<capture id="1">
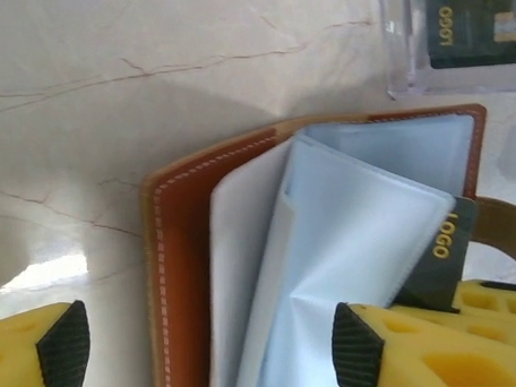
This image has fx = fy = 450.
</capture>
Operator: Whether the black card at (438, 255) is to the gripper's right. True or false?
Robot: True.
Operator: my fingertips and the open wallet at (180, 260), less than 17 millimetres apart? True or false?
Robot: False.
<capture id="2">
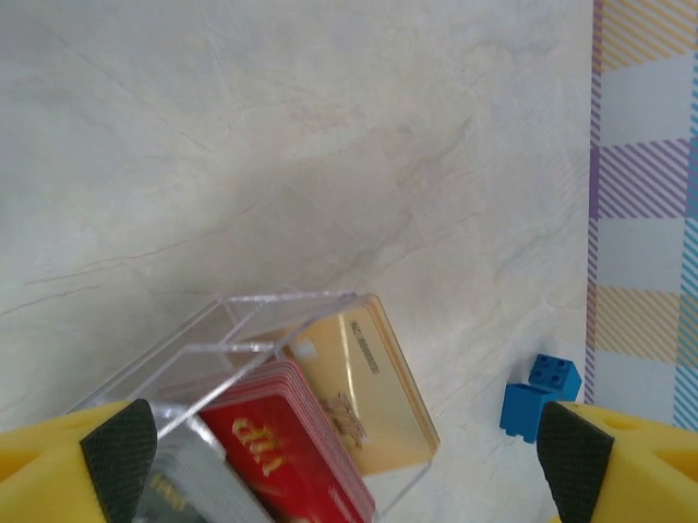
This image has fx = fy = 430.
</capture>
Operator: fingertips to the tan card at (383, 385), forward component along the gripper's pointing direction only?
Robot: Approximately 59 millimetres.
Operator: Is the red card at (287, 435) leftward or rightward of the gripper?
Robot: Left.
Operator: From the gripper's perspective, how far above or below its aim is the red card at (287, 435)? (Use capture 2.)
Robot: Down 47 millimetres.
